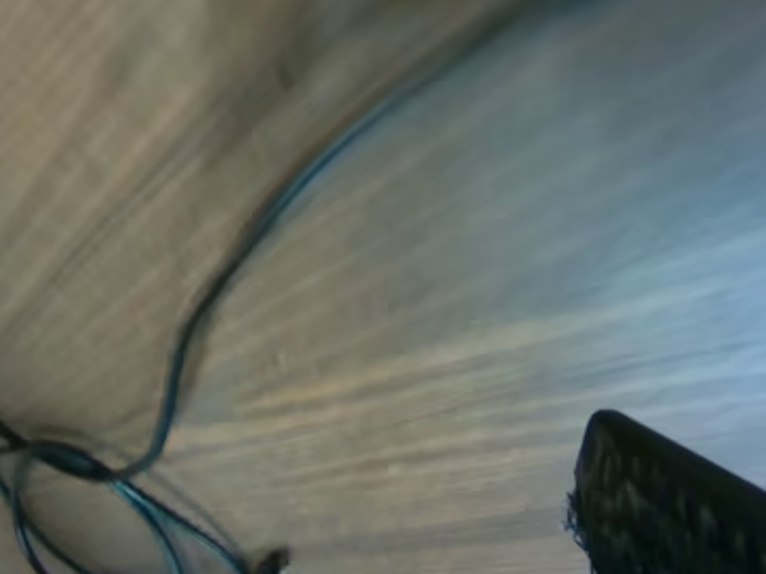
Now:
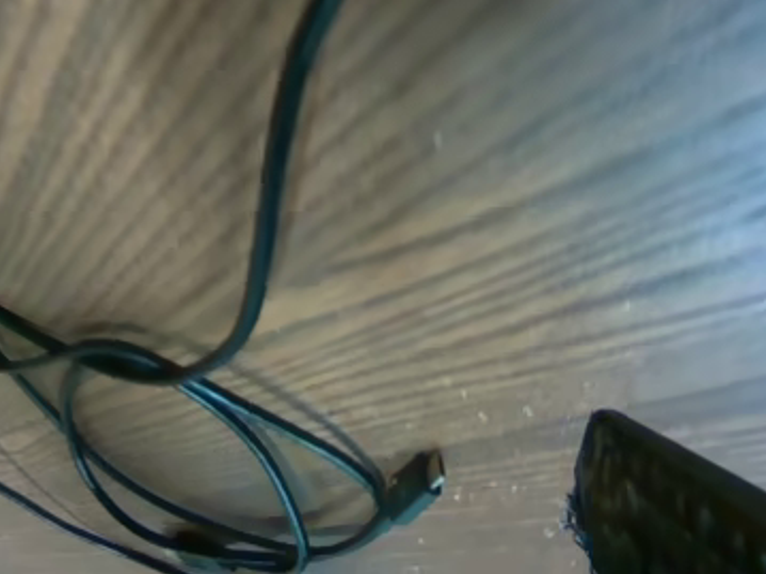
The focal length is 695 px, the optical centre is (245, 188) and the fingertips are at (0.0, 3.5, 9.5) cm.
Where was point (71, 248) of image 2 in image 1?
[39, 374]
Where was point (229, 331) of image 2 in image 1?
[146, 448]
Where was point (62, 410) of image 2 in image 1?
[12, 488]
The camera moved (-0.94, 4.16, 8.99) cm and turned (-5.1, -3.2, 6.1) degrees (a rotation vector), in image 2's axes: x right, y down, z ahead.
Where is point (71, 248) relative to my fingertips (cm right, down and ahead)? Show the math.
In image 1: (39, 374)
Lens distortion: small
Corrected for the turn = (39, 374) rotated by (5.1, 3.2, -6.1) degrees = (101, 325)
Parallax in y = 325 - 248 = 77 px
Pixels from centre = 325 - 188 = 137 px
Depth = (focal length · move down - pixels from centre · move ahead) / parallax = (695 · 4.16 - 137 · 8.99) / 77 = (2891.2 - 1231.63) / 77 = 1659.57 / 77 = 21.6 cm
Right of the camera = (x - centre x) · depth / focal length = (71 - 245) · 21.6 / 695 = -5.4 cm
Down from the camera = (y - centre y) · depth / focal length = (248 - 188) · 21.6 / 695 = 1.9 cm
From the fingertips = (right, down, depth) - fingertips = (-5.4, 1.9, 21.6) - (0.0, 3.5, 9.5) = (-5.4, -1.6, 12.1) cm
Between the fingers? no
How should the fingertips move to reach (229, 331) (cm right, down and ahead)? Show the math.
In image 1: (146, 448)
Lens distortion: small
Corrected for the turn = (146, 448) rotated by (5.1, 3.2, -6.1) degrees = (211, 385)
Parallax in y = 385 - 331 = 54 px
Pixels from centre = 385 - 188 = 197 px
Depth = (focal length · move down - pixels from centre · move ahead) / parallax = (695 · 4.16 - 197 · 8.99) / 54 = (2891.2 - 1771.03) / 54 = 1120.17 / 54 = 20.7 cm
Right of the camera = (x - centre x) · depth / focal length = (229 - 245) · 20.7 / 695 = -0.5 cm
Down from the camera = (y - centre y) · depth / focal length = (331 - 188) · 20.7 / 695 = 4.3 cm
From the fingertips = (right, down, depth) - fingertips = (-0.5, 4.3, 20.7) - (0.0, 3.5, 9.5) = (-0.5, 0.8, 11.2) cm
Between the fingers? no
